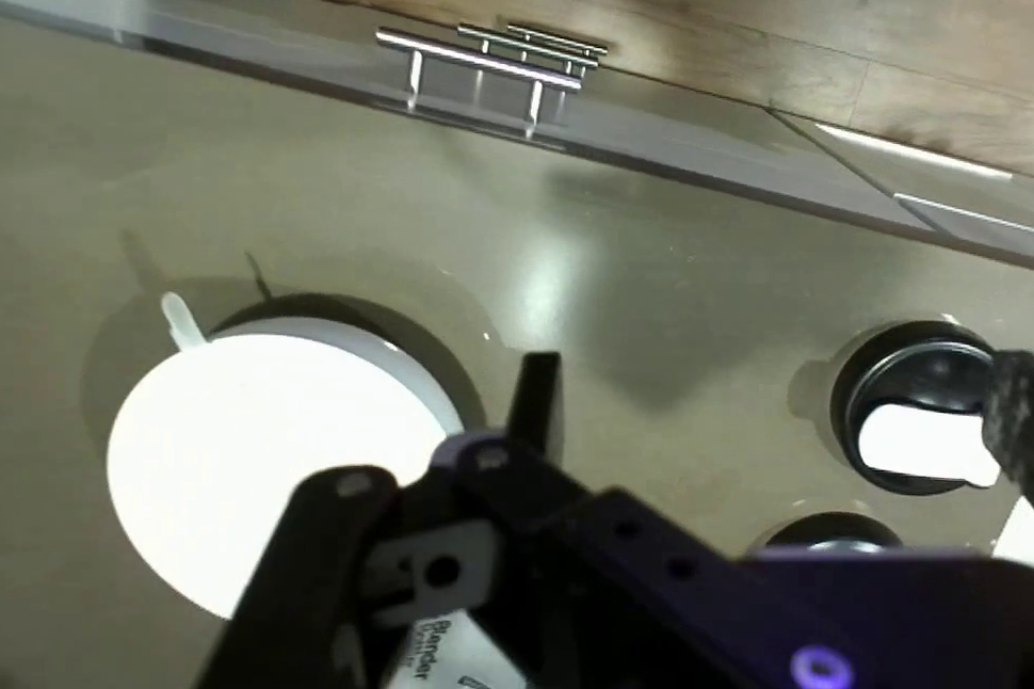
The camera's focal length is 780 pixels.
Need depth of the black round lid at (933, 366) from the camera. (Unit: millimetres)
The black round lid at (933, 366) sits 394 mm from the camera.
